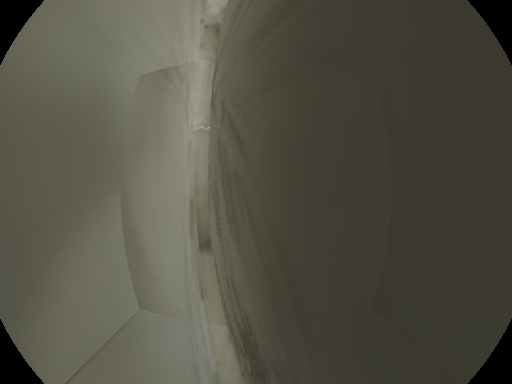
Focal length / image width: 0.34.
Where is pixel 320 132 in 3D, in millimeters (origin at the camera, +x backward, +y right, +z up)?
(-96, 40, 36)

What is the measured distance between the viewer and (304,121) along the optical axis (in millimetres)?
111

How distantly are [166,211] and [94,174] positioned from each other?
0.279 meters

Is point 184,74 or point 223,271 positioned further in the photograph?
point 223,271

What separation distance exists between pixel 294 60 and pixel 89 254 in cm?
21.0

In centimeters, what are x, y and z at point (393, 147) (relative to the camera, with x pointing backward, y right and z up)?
(-5.2, 5.5, 1.8)

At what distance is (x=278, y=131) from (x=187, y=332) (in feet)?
1.592

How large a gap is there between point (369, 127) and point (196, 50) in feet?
4.100

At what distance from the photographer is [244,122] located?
0.266 meters

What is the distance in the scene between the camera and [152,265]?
0.202 meters

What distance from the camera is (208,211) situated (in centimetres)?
183.0

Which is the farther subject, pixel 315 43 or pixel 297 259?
pixel 297 259

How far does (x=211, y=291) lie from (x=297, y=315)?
5.013 feet

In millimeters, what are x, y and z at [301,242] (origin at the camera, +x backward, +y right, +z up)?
(-122, 34, -38)

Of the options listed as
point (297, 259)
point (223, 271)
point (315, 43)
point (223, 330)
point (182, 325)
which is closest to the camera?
point (315, 43)

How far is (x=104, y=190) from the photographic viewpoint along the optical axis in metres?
0.100

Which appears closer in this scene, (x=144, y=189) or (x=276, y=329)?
(x=276, y=329)

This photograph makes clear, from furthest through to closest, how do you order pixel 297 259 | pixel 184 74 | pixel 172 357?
pixel 184 74, pixel 172 357, pixel 297 259

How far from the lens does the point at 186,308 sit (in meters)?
0.392

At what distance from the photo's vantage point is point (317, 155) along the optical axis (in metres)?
0.101

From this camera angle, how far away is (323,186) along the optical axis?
98 millimetres

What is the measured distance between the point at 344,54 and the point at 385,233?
9.3 cm

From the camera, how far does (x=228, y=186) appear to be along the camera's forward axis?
43.8 centimetres
